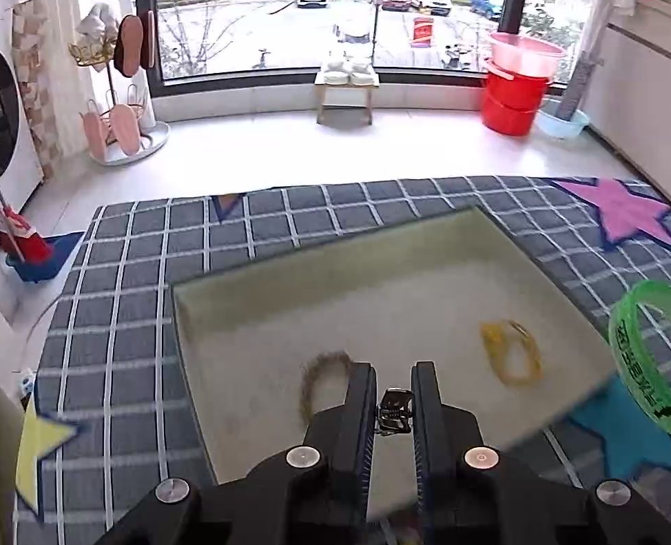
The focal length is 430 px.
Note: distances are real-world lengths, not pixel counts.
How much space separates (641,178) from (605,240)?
1.714m

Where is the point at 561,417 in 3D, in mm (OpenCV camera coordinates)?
(161, 107, 265)

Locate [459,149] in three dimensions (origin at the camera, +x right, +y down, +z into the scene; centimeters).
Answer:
(51.8, -52.5, 170.4)

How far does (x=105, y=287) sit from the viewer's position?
13.85 inches

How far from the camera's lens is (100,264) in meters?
0.372

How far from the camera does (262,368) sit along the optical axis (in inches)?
11.72

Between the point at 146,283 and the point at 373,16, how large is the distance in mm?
1866

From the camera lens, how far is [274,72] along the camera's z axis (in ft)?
6.051

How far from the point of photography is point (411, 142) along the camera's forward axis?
173.2 centimetres

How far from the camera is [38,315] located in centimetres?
102.9

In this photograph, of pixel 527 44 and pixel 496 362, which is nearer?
pixel 496 362

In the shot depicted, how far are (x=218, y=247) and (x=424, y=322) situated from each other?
204mm

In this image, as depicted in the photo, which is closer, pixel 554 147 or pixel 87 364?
pixel 87 364

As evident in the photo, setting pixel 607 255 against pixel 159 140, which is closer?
pixel 607 255

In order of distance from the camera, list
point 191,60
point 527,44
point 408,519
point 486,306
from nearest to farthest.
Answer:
point 408,519, point 486,306, point 527,44, point 191,60

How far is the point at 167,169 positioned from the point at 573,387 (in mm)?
1609

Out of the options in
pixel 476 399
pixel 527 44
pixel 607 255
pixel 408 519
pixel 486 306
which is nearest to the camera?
pixel 408 519

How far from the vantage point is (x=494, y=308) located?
0.340 meters

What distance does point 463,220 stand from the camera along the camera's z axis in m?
0.389

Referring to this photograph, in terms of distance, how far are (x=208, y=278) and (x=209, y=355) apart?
0.060m

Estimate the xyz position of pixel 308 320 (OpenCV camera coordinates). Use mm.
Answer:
(-21, 37, 329)

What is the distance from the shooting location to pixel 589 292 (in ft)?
1.165

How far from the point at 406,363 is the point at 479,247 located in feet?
0.507
